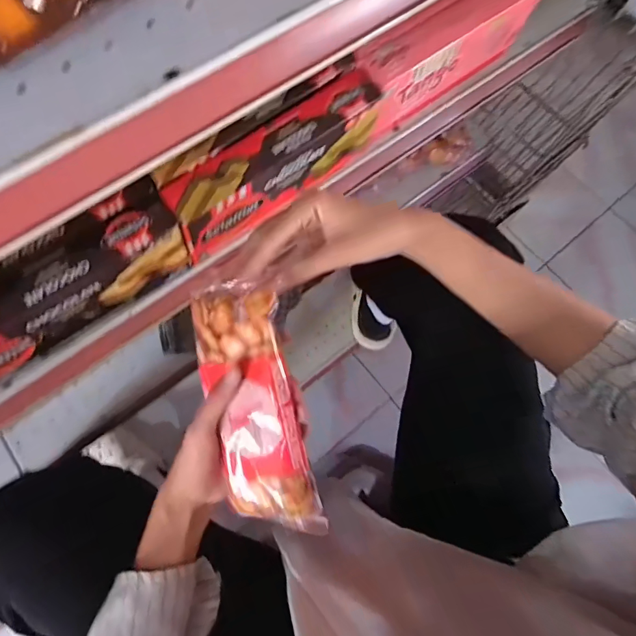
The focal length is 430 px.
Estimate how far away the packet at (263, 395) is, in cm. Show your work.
Edge pixels: (231, 282), (286, 527)
Actual size: about 19.0 cm
Apparent size = sqrt((286 - 231)^2 + (527 - 282)^2) = 251 px
Distance from the camera = focal length * actual size / apparent size = 430 * 19.0 / 251 = 32.5 cm
